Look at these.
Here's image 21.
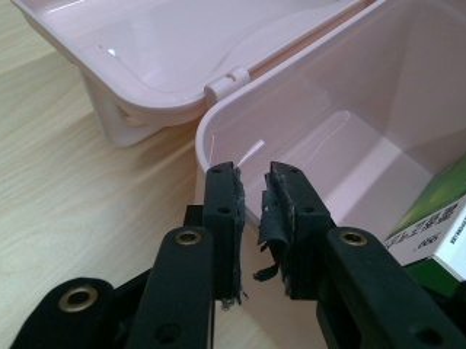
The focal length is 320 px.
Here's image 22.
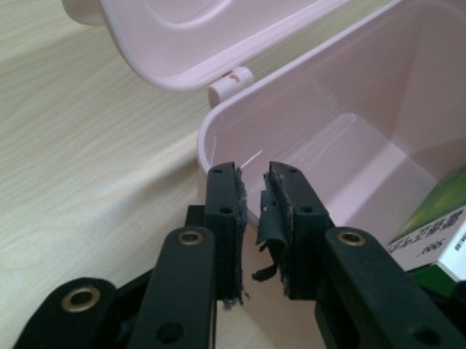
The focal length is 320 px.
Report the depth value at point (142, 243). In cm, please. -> 22.2 cm.
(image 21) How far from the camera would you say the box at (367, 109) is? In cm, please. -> 29.5 cm.
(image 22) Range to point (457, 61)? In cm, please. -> 22.3 cm.
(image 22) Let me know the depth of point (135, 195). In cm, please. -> 23.8 cm.
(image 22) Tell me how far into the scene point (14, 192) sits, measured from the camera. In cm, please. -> 22.3 cm.
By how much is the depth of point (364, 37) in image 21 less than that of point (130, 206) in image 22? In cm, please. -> 3.1 cm.
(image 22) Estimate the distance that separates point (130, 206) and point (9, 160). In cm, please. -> 10.0 cm.
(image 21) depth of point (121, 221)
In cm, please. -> 22.7 cm.
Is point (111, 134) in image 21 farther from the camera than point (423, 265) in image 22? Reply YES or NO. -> YES.
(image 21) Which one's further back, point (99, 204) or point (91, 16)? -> Point (99, 204).
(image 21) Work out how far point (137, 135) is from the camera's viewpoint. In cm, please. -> 25.2 cm.
